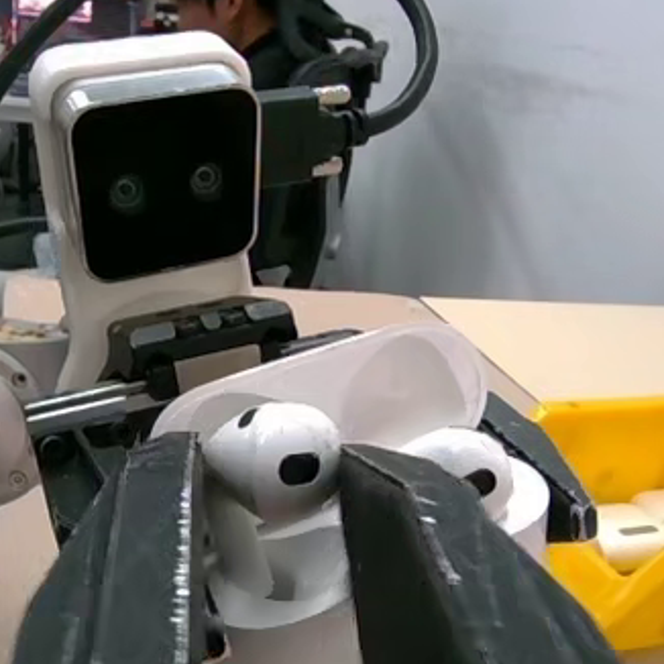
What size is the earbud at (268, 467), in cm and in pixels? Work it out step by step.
Actual size ≈ 1.5 cm
Edge pixels: (234, 497), (327, 418)
Apparent size = √((327 - 234)² + (497 - 418)²) = 122 px
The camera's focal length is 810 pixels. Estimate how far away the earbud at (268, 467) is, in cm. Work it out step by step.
Depth = focal length × actual size / apparent size = 810 × 1.5 / 122 = 10.0 cm
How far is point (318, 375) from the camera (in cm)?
11.8
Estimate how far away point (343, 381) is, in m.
0.119
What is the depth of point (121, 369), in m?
0.180
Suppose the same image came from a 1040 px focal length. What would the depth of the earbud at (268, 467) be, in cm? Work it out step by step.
Depth = focal length × actual size / apparent size = 1040 × 1.5 / 122 = 12.8 cm
